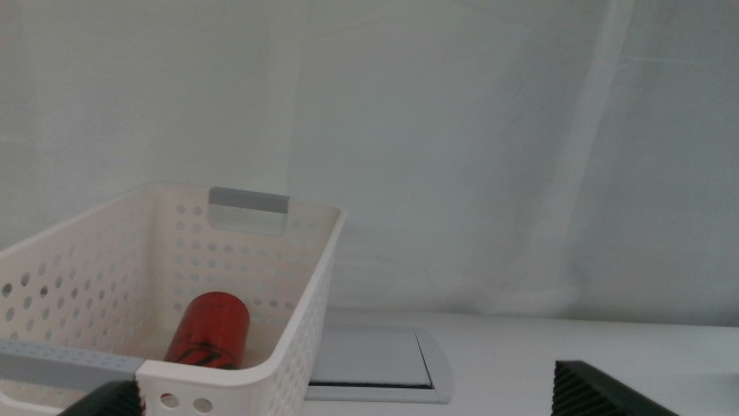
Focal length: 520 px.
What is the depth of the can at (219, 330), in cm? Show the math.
Real span ~ 5.3 cm
Opposite edges: (179, 323), (246, 336)
Span in the image = sqrt((246 - 179)**2 + (336 - 323)**2) = 68 px
Distance = focal length * real span / span in the image = 520 * 5.3 / 68 = 40.5 cm
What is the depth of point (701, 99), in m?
0.540
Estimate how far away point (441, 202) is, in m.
0.554
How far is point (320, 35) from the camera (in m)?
0.474
